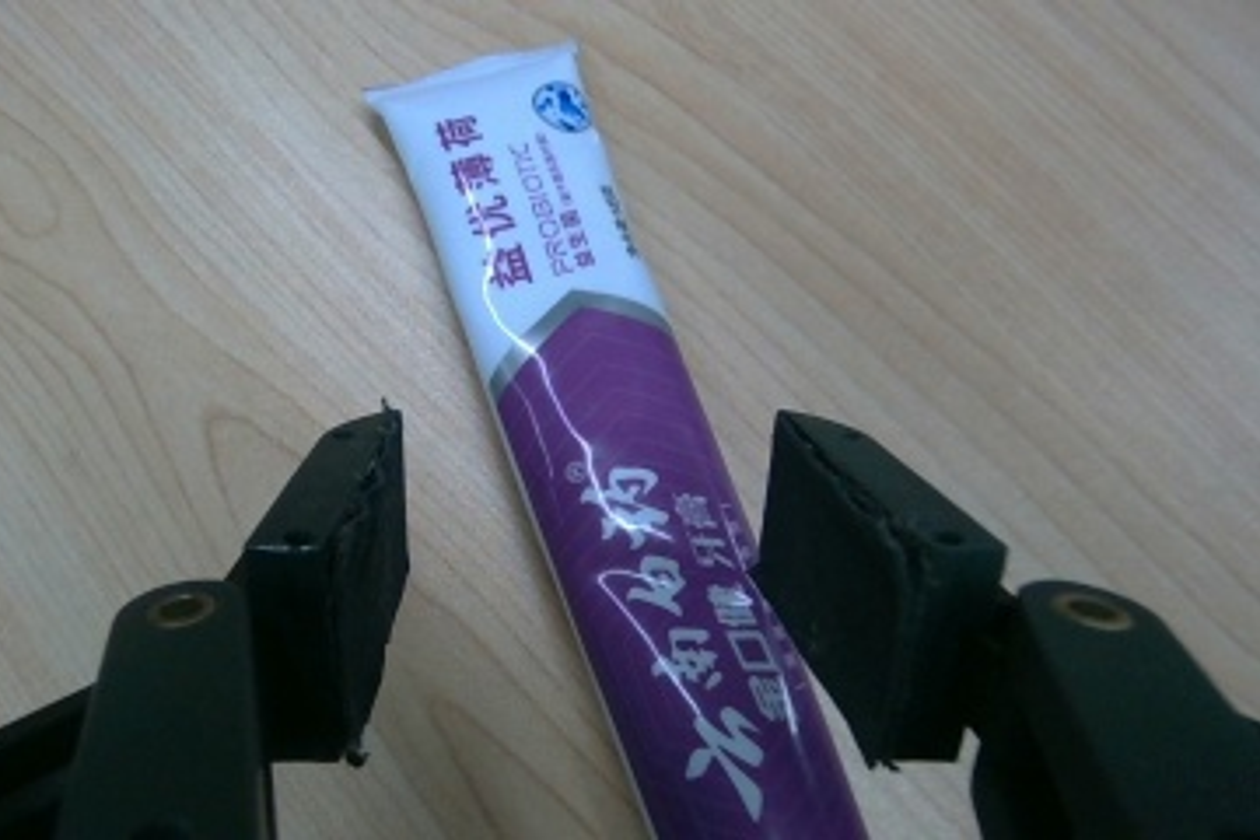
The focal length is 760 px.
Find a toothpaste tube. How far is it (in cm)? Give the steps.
Pixel: (642, 519)
Edges: (527, 496), (708, 429)
Size in the image = √((708 - 527)² + (496 - 429)²) = 193 px
Real size ≈ 3.3 cm
Distance = focal length × real size / size in the image = 760 × 3.3 / 193 = 13.0 cm
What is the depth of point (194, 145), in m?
0.161
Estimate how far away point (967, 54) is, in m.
0.173
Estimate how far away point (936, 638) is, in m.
0.067
